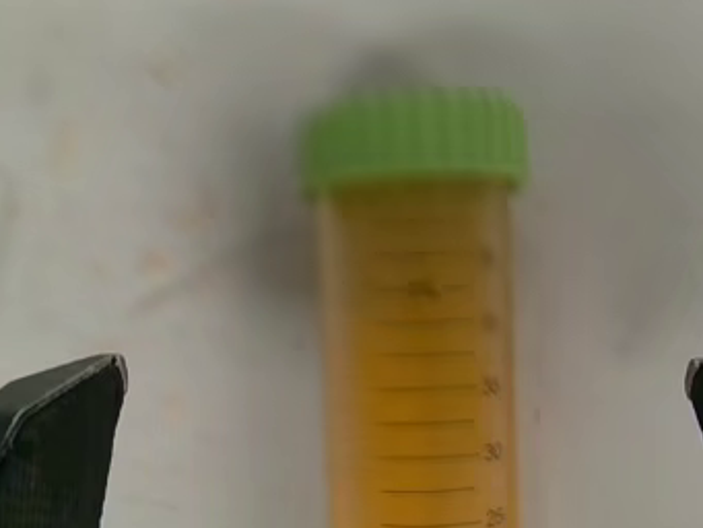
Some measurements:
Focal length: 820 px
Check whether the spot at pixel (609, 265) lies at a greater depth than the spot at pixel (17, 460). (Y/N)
Y

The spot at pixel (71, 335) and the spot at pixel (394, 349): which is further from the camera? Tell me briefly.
Looks like the spot at pixel (71, 335).

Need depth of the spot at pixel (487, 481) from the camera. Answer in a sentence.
It's roughly 0.119 m from the lens.

